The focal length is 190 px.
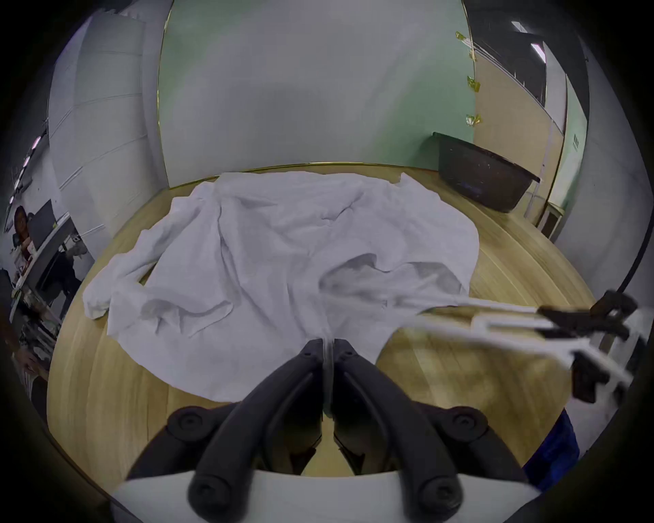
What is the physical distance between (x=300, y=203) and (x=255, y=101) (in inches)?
15.24

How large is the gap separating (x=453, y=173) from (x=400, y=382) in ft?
1.864

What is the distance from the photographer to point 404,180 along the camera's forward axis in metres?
0.372

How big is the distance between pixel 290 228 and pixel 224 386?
0.203 meters

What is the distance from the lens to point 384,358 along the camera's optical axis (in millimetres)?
150

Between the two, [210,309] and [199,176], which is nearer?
[210,309]

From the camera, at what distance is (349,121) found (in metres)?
0.480

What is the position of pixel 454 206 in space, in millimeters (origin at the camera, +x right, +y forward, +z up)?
(298, 381, 131)

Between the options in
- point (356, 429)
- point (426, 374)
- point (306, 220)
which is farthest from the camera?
point (306, 220)

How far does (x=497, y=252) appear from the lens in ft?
0.844

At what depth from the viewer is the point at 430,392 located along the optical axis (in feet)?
0.414

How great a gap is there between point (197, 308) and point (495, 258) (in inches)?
16.52

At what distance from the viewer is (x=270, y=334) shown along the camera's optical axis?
15.2cm

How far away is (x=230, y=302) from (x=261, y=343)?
55mm

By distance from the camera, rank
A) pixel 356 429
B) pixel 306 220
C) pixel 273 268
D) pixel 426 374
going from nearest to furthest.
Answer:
pixel 356 429
pixel 426 374
pixel 273 268
pixel 306 220

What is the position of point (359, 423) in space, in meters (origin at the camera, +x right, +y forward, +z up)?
(0.013, 0.058, -0.064)

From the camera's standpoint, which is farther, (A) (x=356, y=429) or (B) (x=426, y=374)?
(B) (x=426, y=374)

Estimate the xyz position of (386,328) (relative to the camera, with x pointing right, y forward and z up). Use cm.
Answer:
(5.3, 16.3, -6.0)

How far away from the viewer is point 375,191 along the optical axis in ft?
1.190

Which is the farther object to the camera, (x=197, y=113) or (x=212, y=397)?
(x=197, y=113)

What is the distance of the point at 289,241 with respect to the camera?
0.236m

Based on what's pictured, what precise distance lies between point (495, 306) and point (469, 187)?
0.411 metres

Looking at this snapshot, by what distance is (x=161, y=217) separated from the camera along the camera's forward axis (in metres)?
0.313
